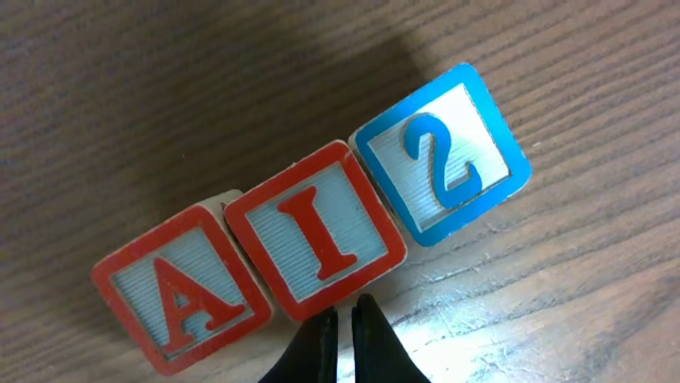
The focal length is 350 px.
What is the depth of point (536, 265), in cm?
10.8
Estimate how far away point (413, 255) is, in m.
0.106
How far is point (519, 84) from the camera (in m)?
0.102
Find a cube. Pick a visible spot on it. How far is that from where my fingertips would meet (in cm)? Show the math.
Where the fingertips would meet: at (339, 314), depth ≈ 9.5 cm
Cube: at (438, 148), depth ≈ 7.2 cm
Forward = object depth − fingertip depth = 7.2 − 9.5 = -2.3 cm
Right of the fingertips ≈ 2.1 cm
Down from the fingertips ≈ -4.3 cm
Distance = √(forward² + right² + down²) = √((-2.3)² + 2.1² + (-4.3)²) = 5.3 cm
